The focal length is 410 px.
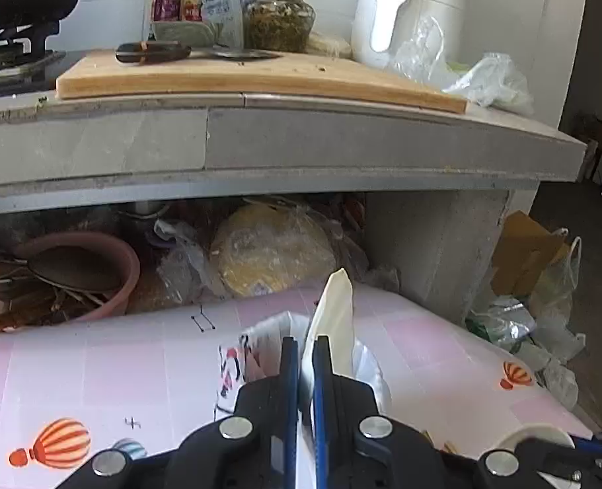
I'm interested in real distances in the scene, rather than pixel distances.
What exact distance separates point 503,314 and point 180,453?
35.39 inches

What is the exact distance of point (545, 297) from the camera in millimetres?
1315

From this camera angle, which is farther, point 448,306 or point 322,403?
point 448,306

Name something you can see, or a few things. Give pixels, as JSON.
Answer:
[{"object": "white rice paddle", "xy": [334, 305]}]

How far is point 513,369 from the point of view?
0.53 metres

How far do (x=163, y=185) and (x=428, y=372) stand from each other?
1.295 ft

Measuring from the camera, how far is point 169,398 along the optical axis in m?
0.41

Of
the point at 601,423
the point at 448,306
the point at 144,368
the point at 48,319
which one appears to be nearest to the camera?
the point at 144,368

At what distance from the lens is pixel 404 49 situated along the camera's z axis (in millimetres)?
568

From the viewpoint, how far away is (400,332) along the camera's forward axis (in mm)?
561

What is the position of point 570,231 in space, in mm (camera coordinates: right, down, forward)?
(1921, -98, 2436)

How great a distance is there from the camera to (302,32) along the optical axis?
2.114 ft

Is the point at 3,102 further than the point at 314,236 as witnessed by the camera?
No

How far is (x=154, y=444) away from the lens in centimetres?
35.5

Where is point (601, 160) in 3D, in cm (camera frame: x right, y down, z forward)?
(343.7, -97.2, 364.5)

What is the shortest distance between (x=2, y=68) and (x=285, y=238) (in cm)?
48.5

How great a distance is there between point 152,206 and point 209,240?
19.3 centimetres

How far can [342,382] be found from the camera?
0.323 ft
